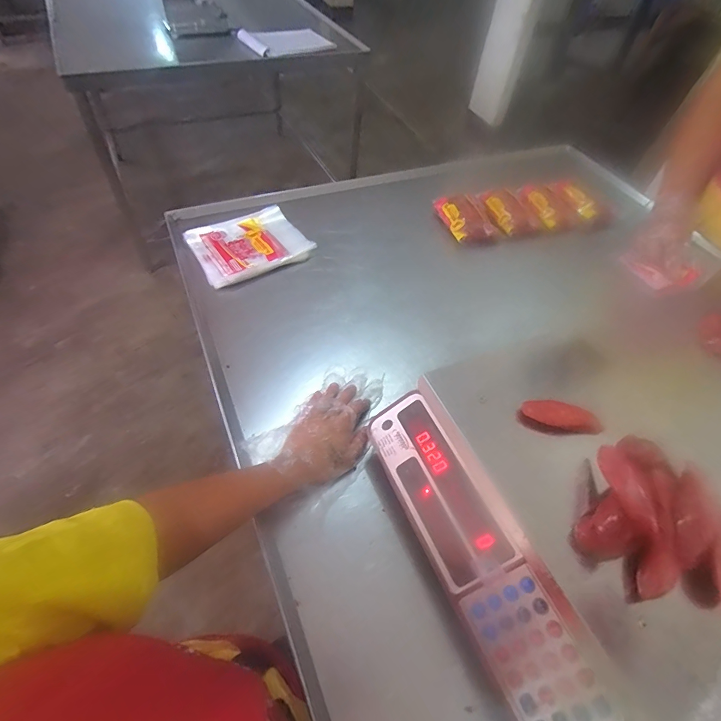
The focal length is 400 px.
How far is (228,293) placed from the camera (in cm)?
71.8

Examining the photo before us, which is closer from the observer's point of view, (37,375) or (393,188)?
(393,188)

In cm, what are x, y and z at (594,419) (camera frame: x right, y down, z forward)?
(26.9, 6.8, 46.5)

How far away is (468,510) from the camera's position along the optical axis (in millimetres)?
429

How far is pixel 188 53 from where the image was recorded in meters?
1.752

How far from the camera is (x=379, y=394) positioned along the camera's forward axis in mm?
601

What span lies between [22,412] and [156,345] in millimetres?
507

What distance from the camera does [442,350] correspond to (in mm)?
674

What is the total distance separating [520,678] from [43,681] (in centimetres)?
36.4

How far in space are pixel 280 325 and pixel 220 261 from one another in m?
0.188

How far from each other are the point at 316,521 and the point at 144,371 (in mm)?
1398

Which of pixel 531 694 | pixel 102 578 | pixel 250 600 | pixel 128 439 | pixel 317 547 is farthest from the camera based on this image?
pixel 128 439

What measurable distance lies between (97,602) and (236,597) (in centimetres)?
103.8

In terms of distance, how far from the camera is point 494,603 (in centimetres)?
39.0

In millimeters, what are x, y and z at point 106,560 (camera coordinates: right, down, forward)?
(-179, 141, 285)

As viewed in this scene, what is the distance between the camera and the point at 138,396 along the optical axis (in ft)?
5.024

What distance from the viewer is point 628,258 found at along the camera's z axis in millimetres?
844

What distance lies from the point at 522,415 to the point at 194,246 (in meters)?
0.647

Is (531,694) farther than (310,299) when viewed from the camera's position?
No

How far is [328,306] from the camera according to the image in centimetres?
70.7

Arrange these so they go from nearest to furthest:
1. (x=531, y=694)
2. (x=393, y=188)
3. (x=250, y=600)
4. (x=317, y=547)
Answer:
(x=531, y=694), (x=317, y=547), (x=393, y=188), (x=250, y=600)

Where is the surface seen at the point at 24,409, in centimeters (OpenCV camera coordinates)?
(-123.9, 18.0, 148.7)
